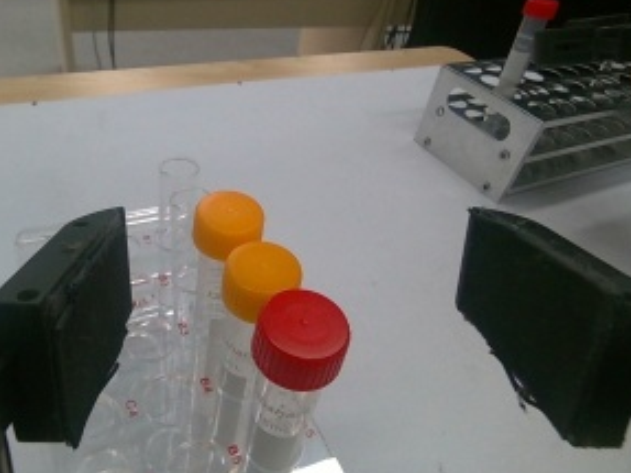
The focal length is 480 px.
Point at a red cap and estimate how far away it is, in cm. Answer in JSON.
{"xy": [302, 326], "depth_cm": 10.4}
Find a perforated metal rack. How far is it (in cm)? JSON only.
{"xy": [548, 135], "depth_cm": 35.4}
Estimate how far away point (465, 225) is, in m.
0.352
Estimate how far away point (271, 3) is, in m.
1.634
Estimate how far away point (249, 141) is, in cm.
40.9
